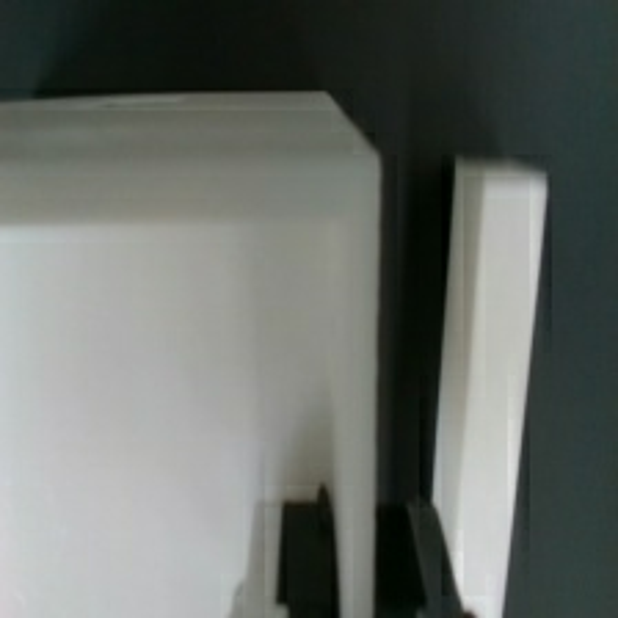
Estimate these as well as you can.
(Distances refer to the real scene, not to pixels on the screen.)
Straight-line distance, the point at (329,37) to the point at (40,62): 4.3 in.
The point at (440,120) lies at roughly 6.5 in from the camera.
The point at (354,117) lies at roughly 6.6 in from the camera.
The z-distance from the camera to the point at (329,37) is 6.4 in.
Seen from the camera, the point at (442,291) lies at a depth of 7.0 in.
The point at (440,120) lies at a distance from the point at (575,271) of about 2.6 in.
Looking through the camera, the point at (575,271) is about 6.9 in away.
